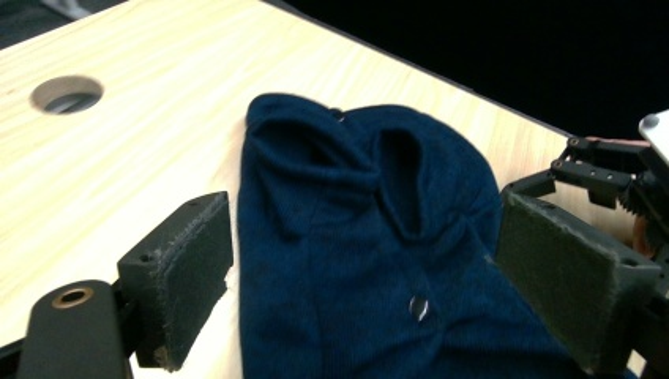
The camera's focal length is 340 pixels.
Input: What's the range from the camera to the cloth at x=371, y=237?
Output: 22.3 cm
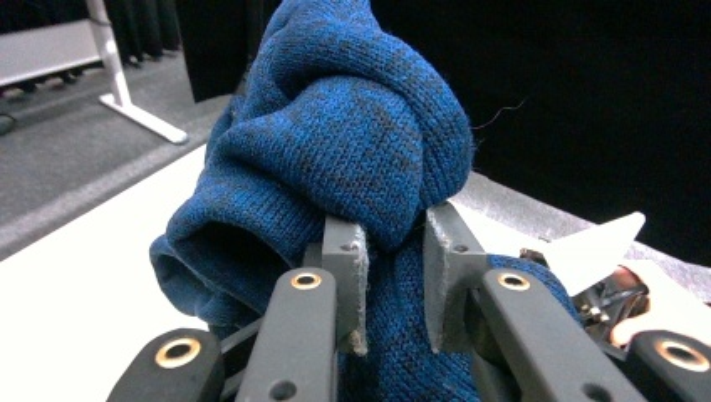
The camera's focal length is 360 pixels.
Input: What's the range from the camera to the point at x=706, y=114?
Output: 83.7 cm
